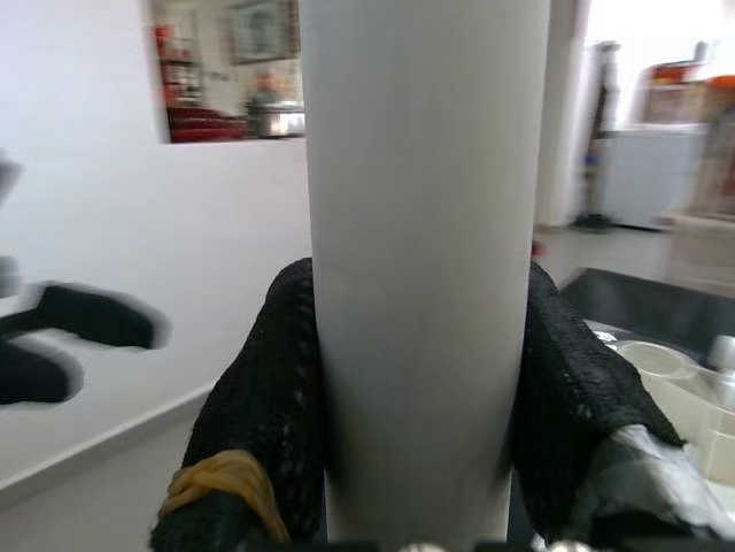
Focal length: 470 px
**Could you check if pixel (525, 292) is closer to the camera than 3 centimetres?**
no

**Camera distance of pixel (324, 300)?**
6.6 centimetres or so.

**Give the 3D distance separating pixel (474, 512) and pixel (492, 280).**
That's roughly 3.9 centimetres.

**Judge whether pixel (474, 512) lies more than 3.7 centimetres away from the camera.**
yes

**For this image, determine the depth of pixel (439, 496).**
Close to 7.0 centimetres.

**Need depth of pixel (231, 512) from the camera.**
Close to 6.1 centimetres.

